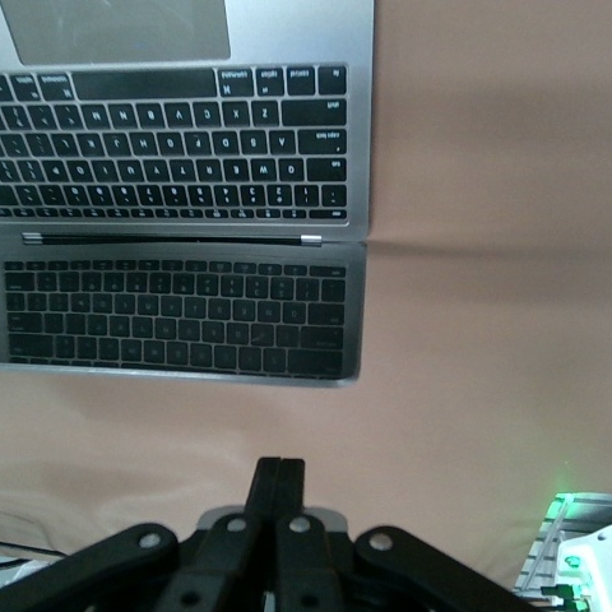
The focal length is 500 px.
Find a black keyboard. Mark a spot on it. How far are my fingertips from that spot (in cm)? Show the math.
Where the fingertips would meet: pixel (283, 487), depth ≈ 16.4 cm
Black keyboard: pixel (198, 143), depth ≈ 32.7 cm
Forward = object depth − fingertip depth = 32.7 − 16.4 = 16.3 cm
Right of the fingertips ≈ -6.7 cm
Down from the fingertips ≈ -16.9 cm
Distance = √(forward² + right² + down²) = √(16.3² + (-6.7)² + (-16.9)²) = 24.4 cm
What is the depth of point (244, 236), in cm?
36.6
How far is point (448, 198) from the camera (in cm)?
34.1
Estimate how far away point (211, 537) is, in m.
0.11
